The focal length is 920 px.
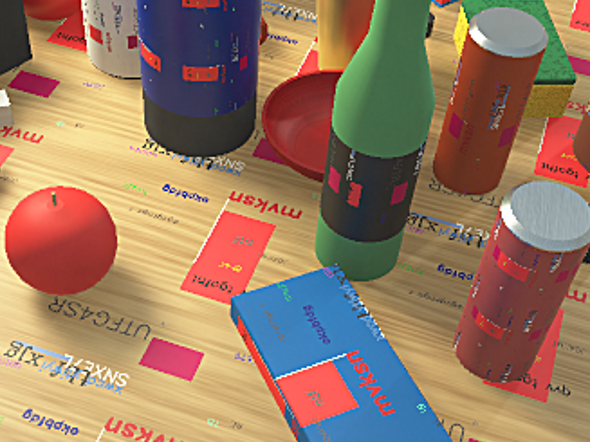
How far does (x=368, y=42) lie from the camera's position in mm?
530

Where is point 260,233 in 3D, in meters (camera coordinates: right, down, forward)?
(-0.024, 0.009, 0.664)

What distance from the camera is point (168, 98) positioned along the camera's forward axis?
678mm

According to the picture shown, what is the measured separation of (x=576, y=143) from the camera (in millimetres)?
736

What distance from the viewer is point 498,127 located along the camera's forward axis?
0.65 m

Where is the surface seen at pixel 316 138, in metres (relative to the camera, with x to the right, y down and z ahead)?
(0.017, -0.065, 0.733)

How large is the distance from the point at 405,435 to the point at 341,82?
211mm

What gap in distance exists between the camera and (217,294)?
2.040 feet

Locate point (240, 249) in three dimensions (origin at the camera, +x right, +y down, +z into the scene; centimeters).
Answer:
(-3.8, 2.0, 65.2)

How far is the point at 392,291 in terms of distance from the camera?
0.64 metres

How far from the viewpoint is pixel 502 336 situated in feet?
1.81

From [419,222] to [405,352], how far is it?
0.12m

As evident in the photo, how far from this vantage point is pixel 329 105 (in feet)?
2.47

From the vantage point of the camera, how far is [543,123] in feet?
2.54
